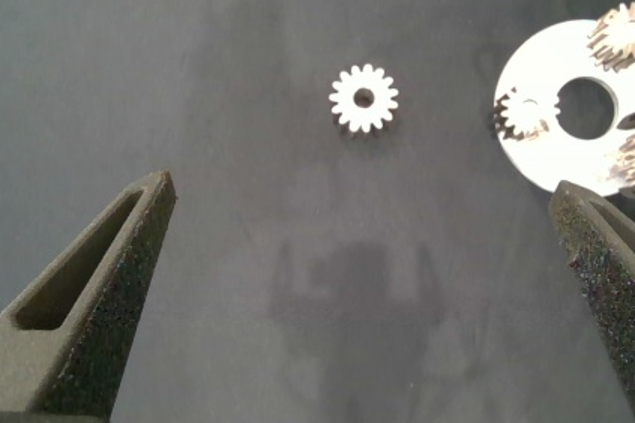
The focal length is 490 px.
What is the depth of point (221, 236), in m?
0.386
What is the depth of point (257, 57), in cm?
39.2
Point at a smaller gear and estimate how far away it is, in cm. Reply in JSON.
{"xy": [527, 108], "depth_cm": 35.9}
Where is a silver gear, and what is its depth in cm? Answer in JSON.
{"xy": [364, 95], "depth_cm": 38.1}
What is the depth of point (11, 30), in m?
0.394
